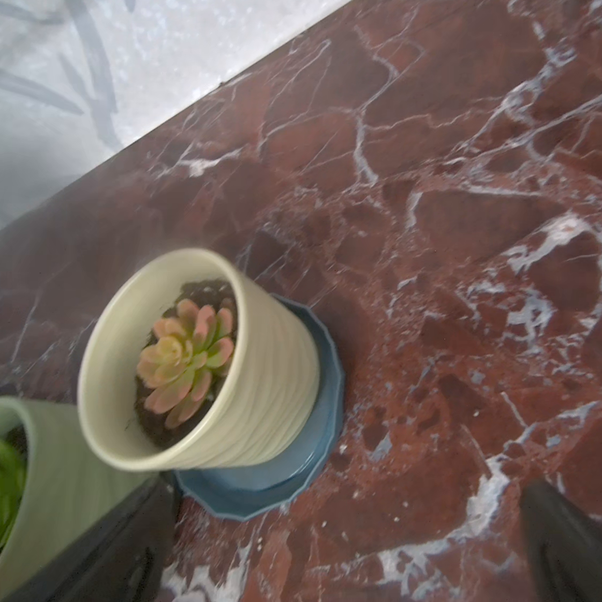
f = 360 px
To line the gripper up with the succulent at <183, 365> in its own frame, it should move 0.082 m left and 0.026 m down.
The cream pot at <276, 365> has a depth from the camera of 0.185 m.
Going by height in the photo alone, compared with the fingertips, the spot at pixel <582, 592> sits lower.
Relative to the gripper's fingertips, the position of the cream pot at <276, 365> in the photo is higher.
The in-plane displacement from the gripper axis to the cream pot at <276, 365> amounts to 0.036 m left and 0.028 m down.
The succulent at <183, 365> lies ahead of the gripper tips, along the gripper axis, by 0.084 m.
